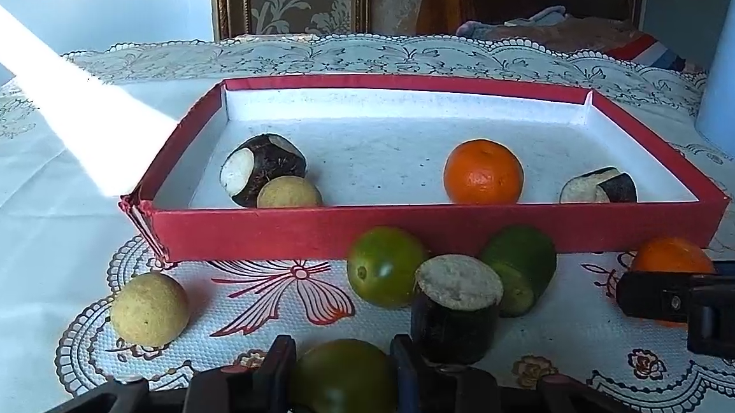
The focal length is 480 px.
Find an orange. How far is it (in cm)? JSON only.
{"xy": [483, 172], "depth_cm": 23.2}
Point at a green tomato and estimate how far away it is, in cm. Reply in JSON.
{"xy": [384, 258], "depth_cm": 18.3}
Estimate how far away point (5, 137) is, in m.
0.37
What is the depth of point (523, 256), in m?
0.18
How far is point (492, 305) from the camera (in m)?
0.16
